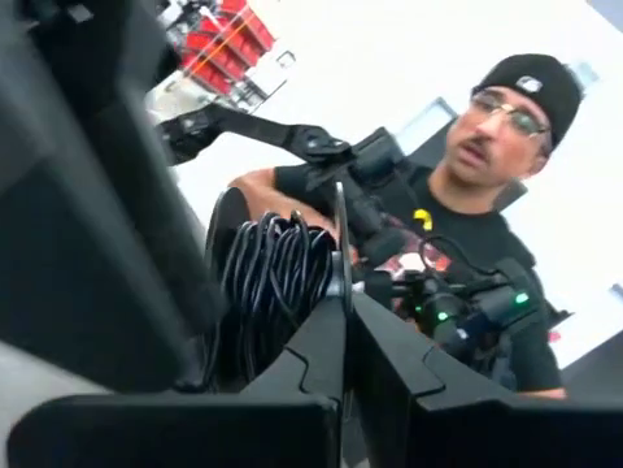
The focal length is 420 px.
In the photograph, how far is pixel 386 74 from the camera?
3346 millimetres

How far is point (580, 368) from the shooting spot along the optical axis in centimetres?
295.2

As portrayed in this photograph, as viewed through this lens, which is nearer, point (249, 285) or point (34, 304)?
point (34, 304)

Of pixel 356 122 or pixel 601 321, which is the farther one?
pixel 356 122

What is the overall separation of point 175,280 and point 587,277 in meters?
3.398

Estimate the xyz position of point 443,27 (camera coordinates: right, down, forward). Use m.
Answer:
(1.004, -1.569, 3.217)

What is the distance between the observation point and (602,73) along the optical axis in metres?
2.876

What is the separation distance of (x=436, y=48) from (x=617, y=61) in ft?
3.915

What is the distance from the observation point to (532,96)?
69.2 centimetres

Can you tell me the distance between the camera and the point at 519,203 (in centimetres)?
301.8

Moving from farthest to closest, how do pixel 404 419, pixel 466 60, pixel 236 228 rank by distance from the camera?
1. pixel 466 60
2. pixel 236 228
3. pixel 404 419

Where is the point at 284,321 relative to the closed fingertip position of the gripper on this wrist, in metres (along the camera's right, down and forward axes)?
(-0.015, 0.002, -0.003)

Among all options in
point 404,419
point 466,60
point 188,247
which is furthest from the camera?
point 466,60

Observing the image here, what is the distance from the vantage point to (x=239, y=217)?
0.128 meters

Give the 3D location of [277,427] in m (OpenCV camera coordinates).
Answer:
(-0.003, 0.016, 0.035)

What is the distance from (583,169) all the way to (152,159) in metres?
3.413

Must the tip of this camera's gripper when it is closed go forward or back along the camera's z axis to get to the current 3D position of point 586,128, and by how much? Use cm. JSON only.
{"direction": "forward", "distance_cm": 279.0}

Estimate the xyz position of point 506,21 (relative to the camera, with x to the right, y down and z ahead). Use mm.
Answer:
(1424, -1548, 3078)

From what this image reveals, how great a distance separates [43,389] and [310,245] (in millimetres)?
713

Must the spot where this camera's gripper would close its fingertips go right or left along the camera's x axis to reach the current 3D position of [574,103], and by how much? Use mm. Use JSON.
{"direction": "right", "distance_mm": 426}

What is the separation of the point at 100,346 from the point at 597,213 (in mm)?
3431

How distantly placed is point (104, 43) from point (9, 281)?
2.47 inches

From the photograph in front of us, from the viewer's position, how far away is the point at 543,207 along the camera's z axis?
2.972 metres

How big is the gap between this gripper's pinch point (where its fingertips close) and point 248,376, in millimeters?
29

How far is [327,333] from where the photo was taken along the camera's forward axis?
79mm

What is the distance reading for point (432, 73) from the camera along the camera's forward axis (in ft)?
10.630

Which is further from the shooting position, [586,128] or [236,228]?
[586,128]
